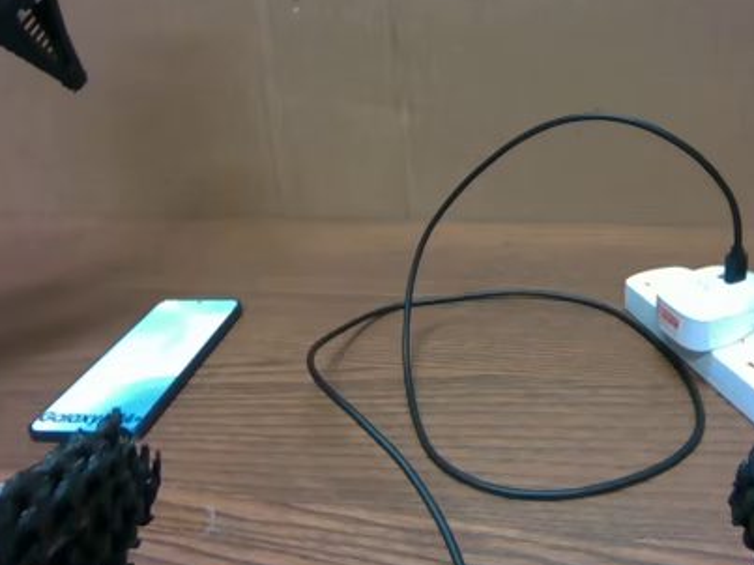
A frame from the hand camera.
Query: Test item: indicate whether the phone seen at (133,382) is located left or right of the gripper.
Result: left
Query: fingertips to the phone seen at (133,382), forward component along the gripper's axis only? (in cm) Roughly is fine. Say it as you would aloud.
Result: twenty-six centimetres
